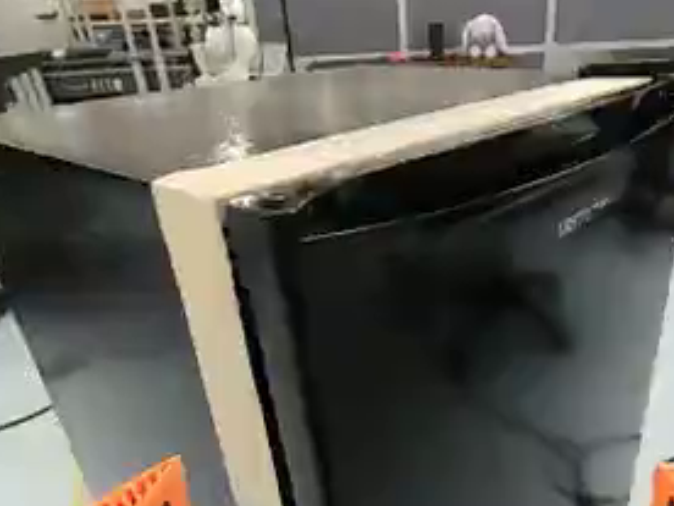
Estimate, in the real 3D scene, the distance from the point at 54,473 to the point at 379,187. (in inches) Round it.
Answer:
53 inches
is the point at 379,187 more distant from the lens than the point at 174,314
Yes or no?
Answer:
no
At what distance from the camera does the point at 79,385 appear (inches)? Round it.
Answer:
19 inches
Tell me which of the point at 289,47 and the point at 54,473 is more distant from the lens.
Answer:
the point at 289,47
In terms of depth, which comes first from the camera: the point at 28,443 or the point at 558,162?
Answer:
the point at 558,162
